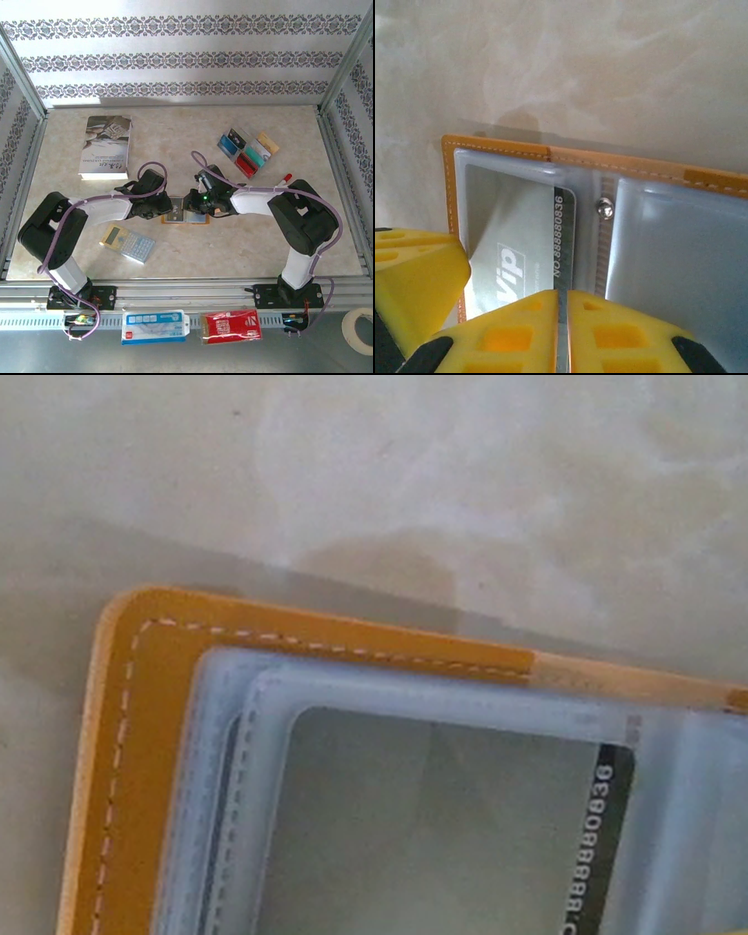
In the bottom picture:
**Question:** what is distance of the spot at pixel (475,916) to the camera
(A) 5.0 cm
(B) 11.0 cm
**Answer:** B

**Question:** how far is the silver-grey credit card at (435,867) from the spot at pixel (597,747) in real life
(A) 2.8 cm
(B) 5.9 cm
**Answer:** A

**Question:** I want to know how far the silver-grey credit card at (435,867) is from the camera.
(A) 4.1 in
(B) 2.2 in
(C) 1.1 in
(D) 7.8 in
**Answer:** A

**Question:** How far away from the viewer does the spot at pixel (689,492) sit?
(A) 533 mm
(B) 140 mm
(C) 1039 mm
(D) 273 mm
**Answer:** B

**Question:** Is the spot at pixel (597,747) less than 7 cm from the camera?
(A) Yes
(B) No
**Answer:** B

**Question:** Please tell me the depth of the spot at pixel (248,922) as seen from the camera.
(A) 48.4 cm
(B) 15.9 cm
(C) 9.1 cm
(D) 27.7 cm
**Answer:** C

